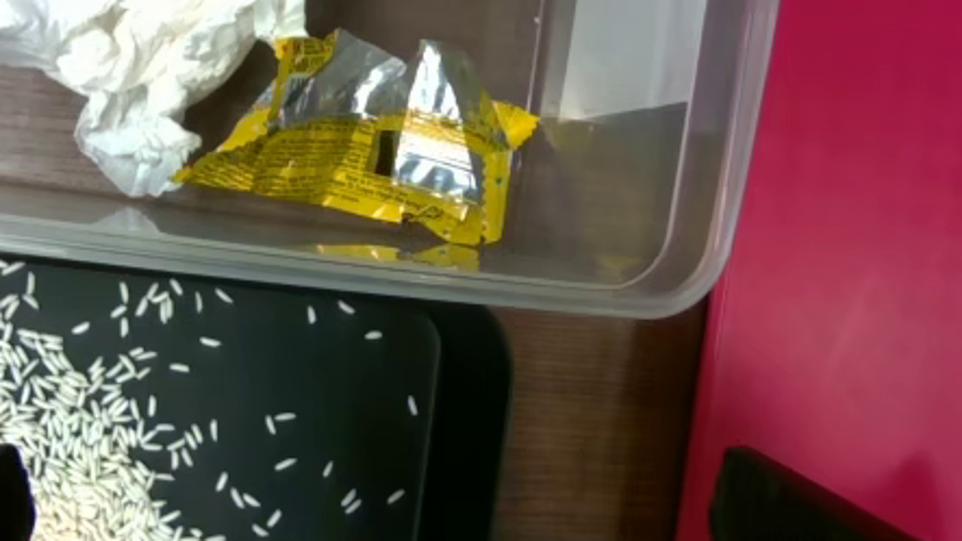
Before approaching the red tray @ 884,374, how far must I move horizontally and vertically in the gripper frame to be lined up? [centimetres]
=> 20.3 cm right, 10.1 cm down
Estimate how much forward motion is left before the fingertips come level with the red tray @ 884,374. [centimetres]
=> 15.5 cm
